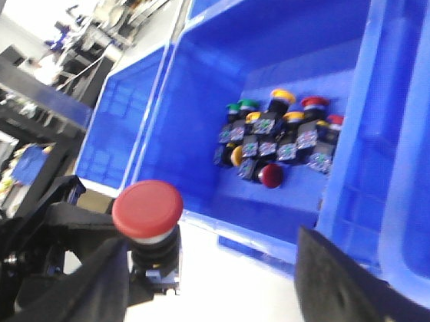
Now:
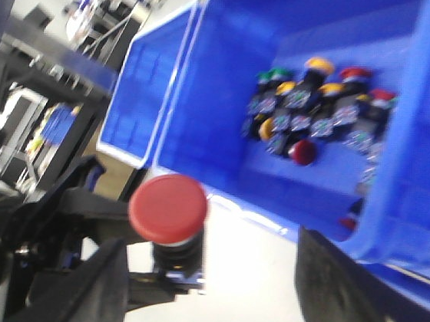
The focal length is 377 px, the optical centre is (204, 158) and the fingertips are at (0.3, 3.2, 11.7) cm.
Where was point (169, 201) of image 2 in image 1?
[147, 202]
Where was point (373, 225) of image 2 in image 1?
[328, 228]
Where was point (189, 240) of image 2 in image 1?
[166, 236]
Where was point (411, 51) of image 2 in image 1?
[354, 76]
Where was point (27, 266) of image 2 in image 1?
[13, 275]
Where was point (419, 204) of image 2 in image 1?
[368, 209]
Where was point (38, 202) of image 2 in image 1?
[24, 216]
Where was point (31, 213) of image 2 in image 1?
[18, 226]
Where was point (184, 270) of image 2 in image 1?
[162, 268]
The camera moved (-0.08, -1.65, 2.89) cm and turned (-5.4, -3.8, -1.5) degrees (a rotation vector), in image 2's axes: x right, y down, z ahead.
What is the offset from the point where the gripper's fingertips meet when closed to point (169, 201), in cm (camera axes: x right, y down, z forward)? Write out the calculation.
Match in image 1: (147, 202)
Lens distortion: small
Without the rotation = (147, 202) rotated by (5.4, 3.8, 1.5) degrees = (172, 165)
Parallax in y = 165 - 201 = -36 px
Pixels from centre = 165 - 158 = 7 px
Depth = (focal length * move down - pixels from centre * move ahead) / parallax = (377 * (-1.65) - 7 * 2.89) / (-36) = (-622.05 - 20.23) / (-36) = -642.28 / (-36) = 17.8 cm
Right of the camera = (x - centre x) * depth / focal length = (169 - 204) * 17.8 / 377 = -1.7 cm
Down from the camera = (y - centre y) * depth / focal length = (201 - 158) * 17.8 / 377 = 2.0 cm
From the fingertips = (right, down, depth) - fingertips = (-1.7, 2.0, 17.8) - (0.3, 3.2, 11.7) = (-2.0, -1.2, 6.1) cm
Would closing now pinch that exact spot? no
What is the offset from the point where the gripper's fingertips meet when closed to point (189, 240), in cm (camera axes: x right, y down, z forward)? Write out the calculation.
Match in image 1: (166, 236)
Lens distortion: small
Without the rotation = (166, 236) rotated by (5.4, 3.8, 1.5) degrees = (190, 199)
Parallax in y = 199 - 240 = -41 px
Pixels from centre = 199 - 158 = 41 px
Depth = (focal length * move down - pixels from centre * move ahead) / parallax = (377 * (-1.65) - 41 * 2.89) / (-41) = (-622.05 - 118.49) / (-41) = -740.54 / (-41) = 18.1 cm
Right of the camera = (x - centre x) * depth / focal length = (189 - 204) * 18.1 / 377 = -0.7 cm
Down from the camera = (y - centre y) * depth / focal length = (240 - 158) * 18.1 / 377 = 3.9 cm
From the fingertips = (right, down, depth) - fingertips = (-0.7, 3.9, 18.1) - (0.3, 3.2, 11.7) = (-1.0, 0.7, 6.4) cm
Would closing now pinch that exact spot? no
